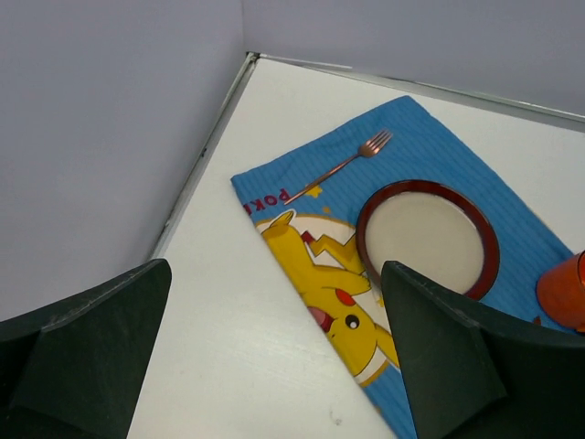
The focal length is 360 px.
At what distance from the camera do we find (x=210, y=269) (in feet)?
1.637

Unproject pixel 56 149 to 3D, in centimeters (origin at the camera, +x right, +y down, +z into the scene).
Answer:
(-21.0, -6.9, 32.0)

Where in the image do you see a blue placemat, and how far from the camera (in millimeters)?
(430, 146), 585 millimeters

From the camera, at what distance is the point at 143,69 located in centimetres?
41.6

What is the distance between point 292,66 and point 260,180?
0.275m

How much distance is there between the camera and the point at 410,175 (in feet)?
1.846

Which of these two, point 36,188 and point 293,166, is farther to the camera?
point 293,166

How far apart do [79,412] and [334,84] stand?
670 millimetres

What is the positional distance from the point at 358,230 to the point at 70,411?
1.476ft

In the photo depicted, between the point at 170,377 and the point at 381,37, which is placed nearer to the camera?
the point at 170,377

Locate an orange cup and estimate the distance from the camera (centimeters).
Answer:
(566, 288), 42.9 centimeters

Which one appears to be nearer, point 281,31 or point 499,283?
point 499,283

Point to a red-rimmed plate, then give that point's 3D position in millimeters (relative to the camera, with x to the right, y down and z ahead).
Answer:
[425, 237], at (198, 17, 514)

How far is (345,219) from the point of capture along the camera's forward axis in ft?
1.745

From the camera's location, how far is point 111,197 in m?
0.418

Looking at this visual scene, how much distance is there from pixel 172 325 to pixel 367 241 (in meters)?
0.289

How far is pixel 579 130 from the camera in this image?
0.627 m

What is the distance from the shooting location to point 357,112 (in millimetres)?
634

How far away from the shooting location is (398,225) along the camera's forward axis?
1.711 feet

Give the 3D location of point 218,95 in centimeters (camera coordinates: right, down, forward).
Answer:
(-12.8, -23.6, 64.7)

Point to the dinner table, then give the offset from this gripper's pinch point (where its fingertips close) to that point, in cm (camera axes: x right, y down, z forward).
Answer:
(219,357), offset (-8.1, 14.8, 29.7)

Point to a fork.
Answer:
(370, 147)
